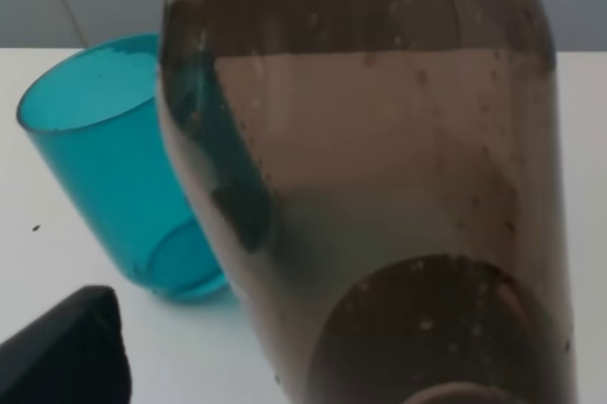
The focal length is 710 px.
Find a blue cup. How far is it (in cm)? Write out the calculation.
Position in the image: (107, 95)
Edges: (80, 53), (145, 286)
Apparent span = sqrt((145 - 80)**2 + (286 - 53)**2) = 242 px
Actual span ~ 9.5 cm
Depth = focal length * actual span / apparent span = 710 * 9.5 / 242 = 27.9 cm
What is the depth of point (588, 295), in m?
0.260
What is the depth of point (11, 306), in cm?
31.1
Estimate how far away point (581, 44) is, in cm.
52.3
